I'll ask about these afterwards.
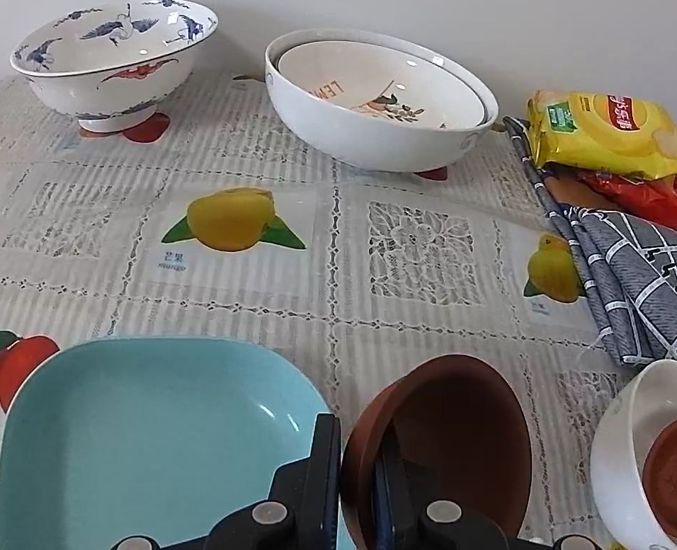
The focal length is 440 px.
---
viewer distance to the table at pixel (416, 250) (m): 0.296
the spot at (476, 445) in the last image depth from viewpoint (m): 0.121
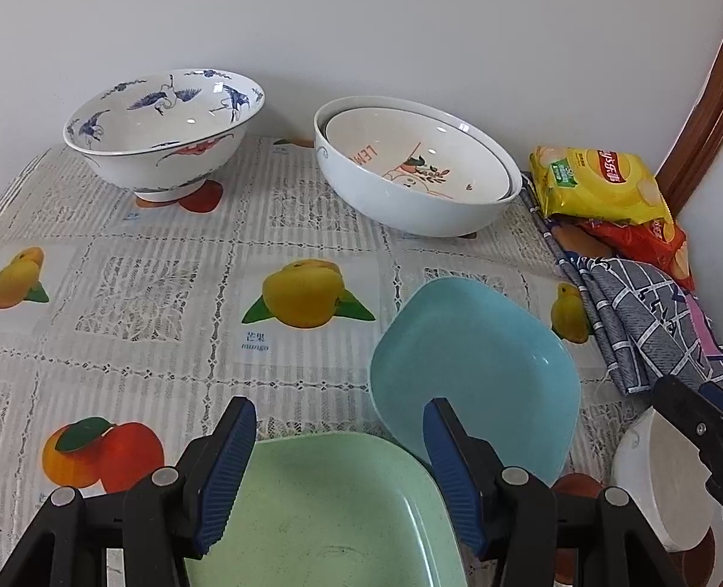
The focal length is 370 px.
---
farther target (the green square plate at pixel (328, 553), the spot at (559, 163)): spot at (559, 163)
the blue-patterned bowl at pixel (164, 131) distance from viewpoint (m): 0.316
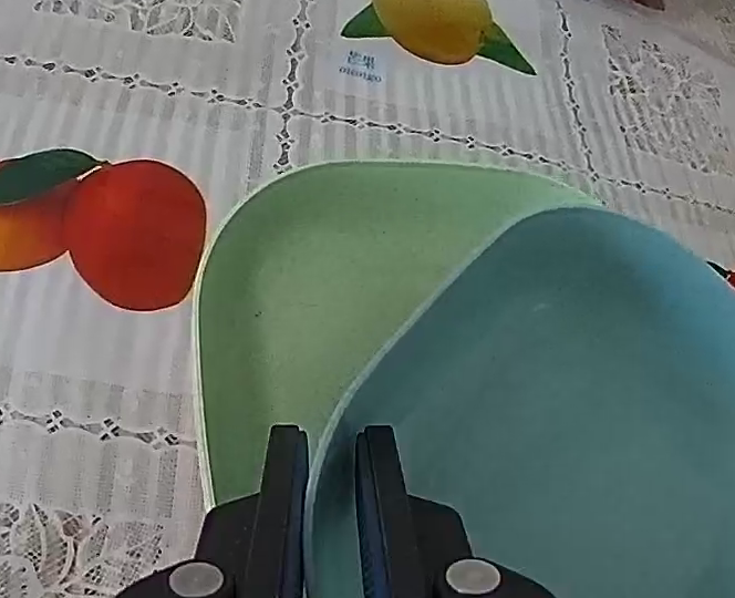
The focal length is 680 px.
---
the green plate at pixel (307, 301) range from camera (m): 0.173
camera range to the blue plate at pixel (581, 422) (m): 0.163
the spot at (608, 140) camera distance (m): 0.279
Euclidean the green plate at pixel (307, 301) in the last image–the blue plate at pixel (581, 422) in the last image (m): 0.076
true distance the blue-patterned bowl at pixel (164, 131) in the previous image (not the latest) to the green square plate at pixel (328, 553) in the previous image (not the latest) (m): 0.392
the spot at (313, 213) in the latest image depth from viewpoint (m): 0.178
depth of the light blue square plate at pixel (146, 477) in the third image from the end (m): 0.164
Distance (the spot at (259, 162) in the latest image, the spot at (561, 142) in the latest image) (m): 0.127
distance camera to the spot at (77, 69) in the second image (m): 0.270
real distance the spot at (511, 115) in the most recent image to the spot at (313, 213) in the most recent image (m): 0.125
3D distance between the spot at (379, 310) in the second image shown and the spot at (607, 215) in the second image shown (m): 0.312
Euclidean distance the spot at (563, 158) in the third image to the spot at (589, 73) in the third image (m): 0.065
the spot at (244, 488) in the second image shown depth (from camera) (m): 0.158
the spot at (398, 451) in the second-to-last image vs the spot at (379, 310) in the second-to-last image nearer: spot at (398, 451) in the second-to-last image
